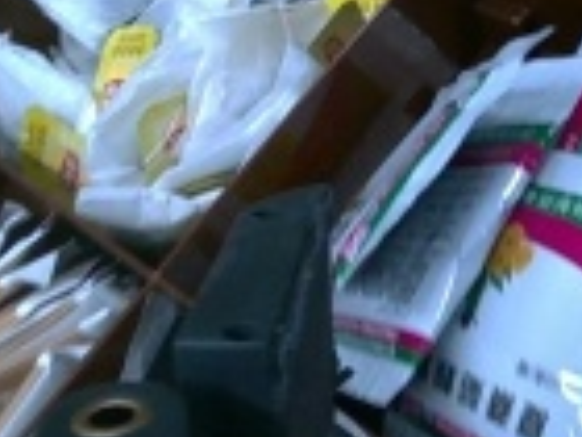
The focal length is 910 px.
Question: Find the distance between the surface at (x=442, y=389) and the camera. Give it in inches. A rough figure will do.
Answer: Roughly 8 in

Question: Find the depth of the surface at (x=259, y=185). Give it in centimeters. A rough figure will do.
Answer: Roughly 23 cm

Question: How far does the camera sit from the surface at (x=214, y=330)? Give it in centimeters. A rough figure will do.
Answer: Roughly 8 cm

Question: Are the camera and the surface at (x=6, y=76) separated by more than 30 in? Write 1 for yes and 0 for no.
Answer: 0

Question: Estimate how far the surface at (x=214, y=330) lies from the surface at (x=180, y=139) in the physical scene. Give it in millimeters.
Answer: Roughly 170 mm

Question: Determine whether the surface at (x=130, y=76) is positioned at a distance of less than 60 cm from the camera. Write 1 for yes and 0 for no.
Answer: 1

